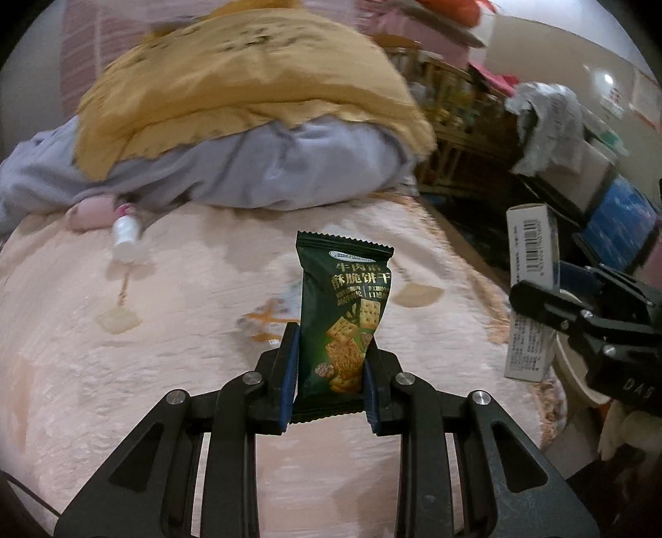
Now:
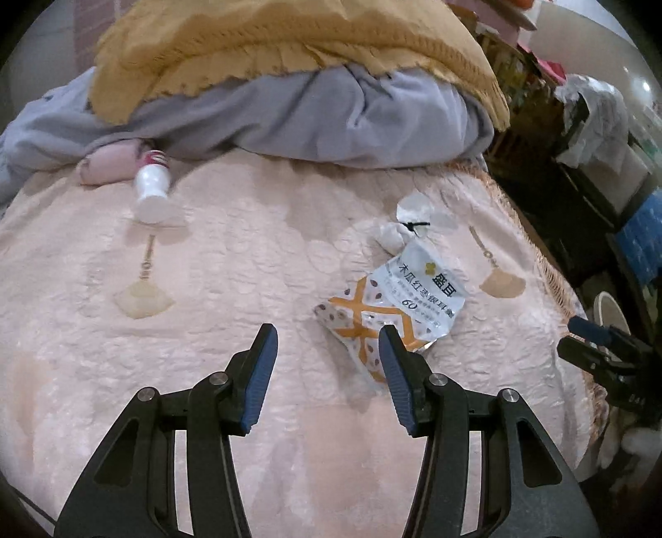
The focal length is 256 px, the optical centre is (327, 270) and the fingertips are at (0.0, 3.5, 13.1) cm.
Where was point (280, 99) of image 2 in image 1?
[219, 159]
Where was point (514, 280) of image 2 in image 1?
[429, 290]
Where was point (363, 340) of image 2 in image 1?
[267, 343]
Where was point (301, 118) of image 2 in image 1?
[235, 173]
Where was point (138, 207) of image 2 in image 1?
[115, 250]
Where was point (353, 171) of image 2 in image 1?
[282, 213]
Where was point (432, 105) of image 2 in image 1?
[338, 147]
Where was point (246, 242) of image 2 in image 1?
[195, 276]
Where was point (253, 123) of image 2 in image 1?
[200, 180]
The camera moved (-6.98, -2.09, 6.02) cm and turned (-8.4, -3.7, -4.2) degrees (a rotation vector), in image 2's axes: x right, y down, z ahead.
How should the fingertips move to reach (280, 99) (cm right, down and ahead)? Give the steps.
Match in image 1: (219, 159)
Lens distortion: too large to triangulate
Depth ≈ 24.4 cm
Right of the camera ≈ -5.5 cm
Down from the camera ≈ -19.8 cm
Offset = (right, down, depth) - fingertips = (-5.5, -19.8, 24.4) - (0.0, 3.5, 13.1) = (-5.5, -23.3, 11.3) cm
If I closed now, would that point be between the fingertips? no
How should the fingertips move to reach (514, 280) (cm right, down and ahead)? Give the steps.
Match in image 1: (429, 290)
Lens distortion: too large to triangulate
Depth ≈ 24.2 cm
Right of the camera ≈ 22.0 cm
Down from the camera ≈ 1.2 cm
Offset = (right, down, depth) - fingertips = (22.0, 1.2, 24.2) - (0.0, 3.5, 13.1) = (22.0, -2.3, 11.1) cm
If I closed now, would that point be between the fingertips? no
